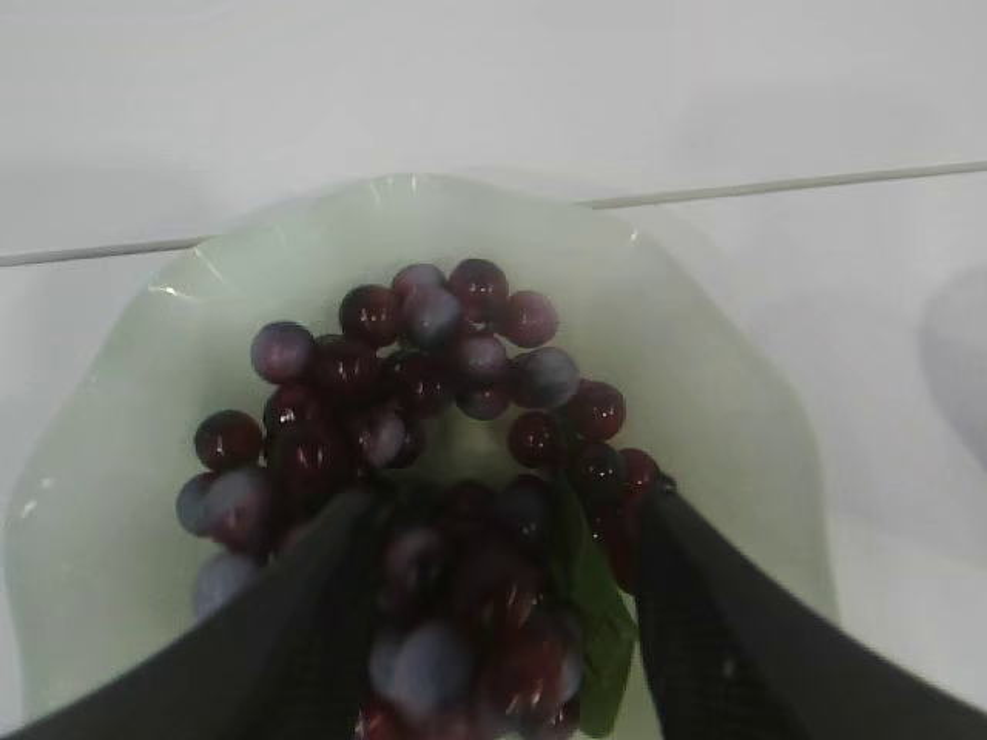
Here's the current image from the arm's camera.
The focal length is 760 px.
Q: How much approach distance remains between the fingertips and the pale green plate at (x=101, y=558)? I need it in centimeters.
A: approx. 7.2 cm
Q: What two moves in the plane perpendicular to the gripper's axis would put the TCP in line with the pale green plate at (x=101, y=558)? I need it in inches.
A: left: 4.3 in; down: 2.2 in
